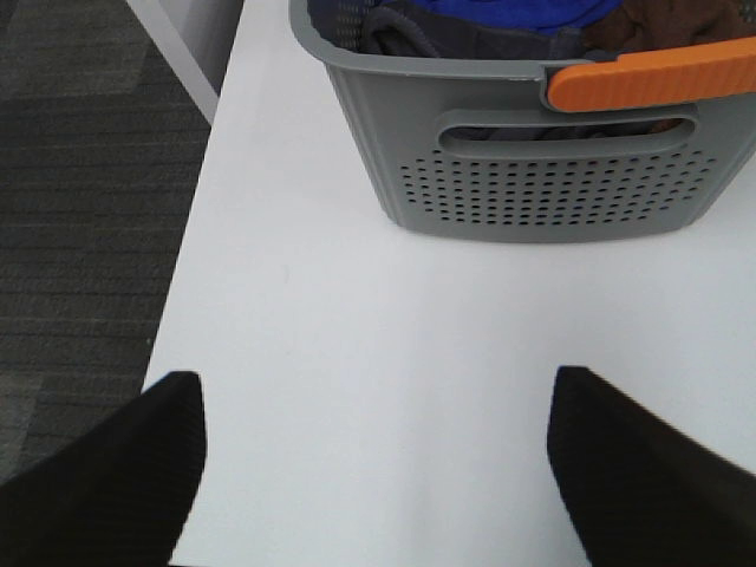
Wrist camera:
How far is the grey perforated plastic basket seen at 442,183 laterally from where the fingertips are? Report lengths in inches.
1.7 in right, more or less.
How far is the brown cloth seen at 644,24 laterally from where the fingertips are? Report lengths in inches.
7.6 in right, more or less.
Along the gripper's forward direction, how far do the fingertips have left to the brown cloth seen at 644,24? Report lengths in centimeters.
It's 34.0 cm.
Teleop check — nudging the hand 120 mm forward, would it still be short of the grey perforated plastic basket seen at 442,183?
yes
